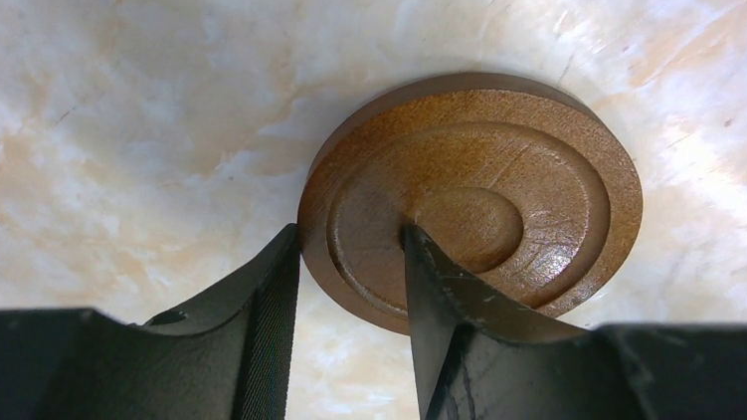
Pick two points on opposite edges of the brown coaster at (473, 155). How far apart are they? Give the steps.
Physical size ≈ 10.6 cm
Opposite edges: (299, 218), (638, 180)
Apparent size = √((638 − 299)² + (218 − 180)²) = 341 px
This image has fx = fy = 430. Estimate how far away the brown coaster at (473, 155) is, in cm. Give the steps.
Distance from the camera = focal length × physical size ÷ apparent size = 430 × 10.6 ÷ 341 = 13.4 cm
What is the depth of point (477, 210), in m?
0.142
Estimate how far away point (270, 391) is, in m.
0.087
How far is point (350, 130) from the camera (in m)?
0.127
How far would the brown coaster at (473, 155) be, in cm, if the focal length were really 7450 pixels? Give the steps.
Distance from the camera = focal length × physical size ÷ apparent size = 7450 × 10.6 ÷ 341 = 231.6 cm
